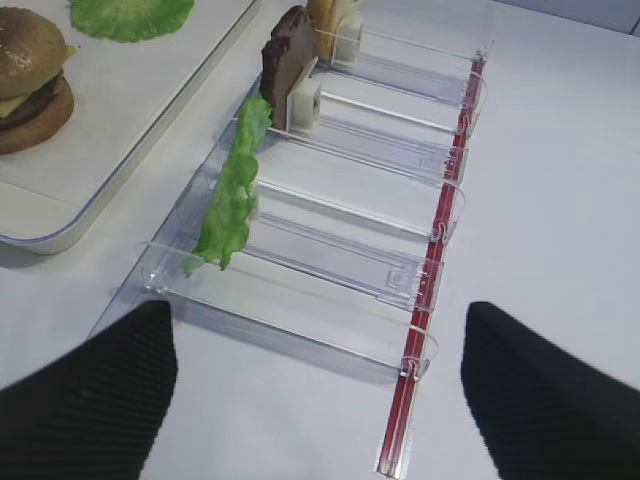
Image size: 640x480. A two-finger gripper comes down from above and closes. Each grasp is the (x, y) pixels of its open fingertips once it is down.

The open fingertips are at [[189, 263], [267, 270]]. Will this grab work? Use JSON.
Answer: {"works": false, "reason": "slips"}

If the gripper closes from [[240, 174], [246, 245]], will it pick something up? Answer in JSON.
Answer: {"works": false, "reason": "finger_hits_object"}

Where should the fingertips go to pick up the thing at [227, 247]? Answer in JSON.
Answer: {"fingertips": [[204, 170], [277, 176]]}

